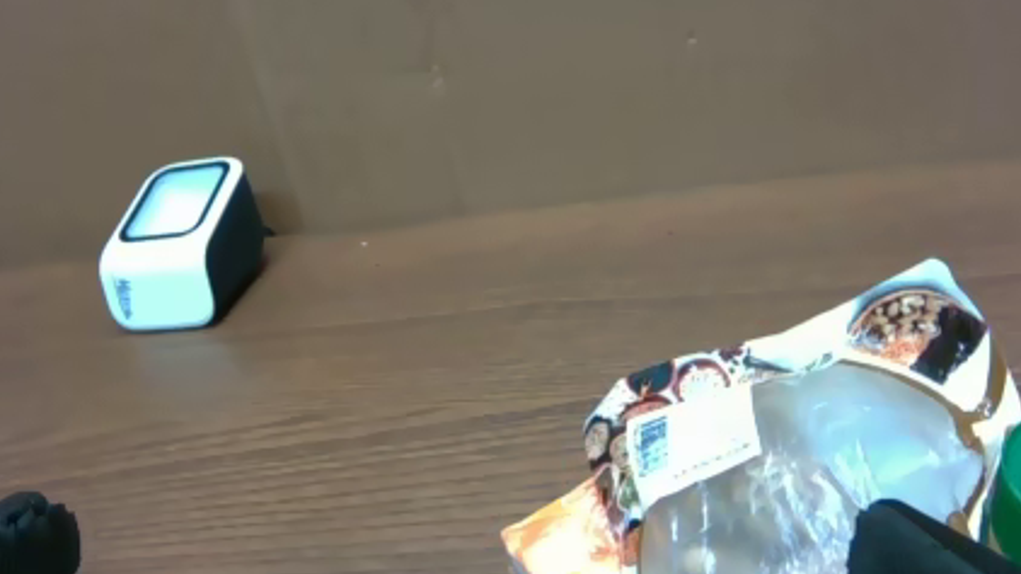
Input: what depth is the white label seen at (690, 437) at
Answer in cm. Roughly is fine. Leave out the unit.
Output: 27
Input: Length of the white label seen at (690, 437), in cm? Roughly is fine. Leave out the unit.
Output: 5
